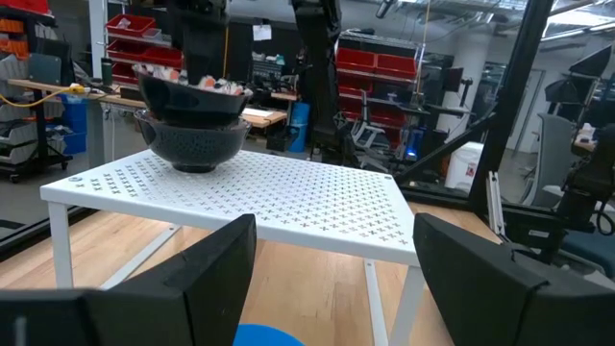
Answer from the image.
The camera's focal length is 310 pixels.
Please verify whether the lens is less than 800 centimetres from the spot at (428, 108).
Yep
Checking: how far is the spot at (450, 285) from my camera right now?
Approximately 0.085 metres
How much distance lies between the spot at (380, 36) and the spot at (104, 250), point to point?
Approximately 3.666 metres
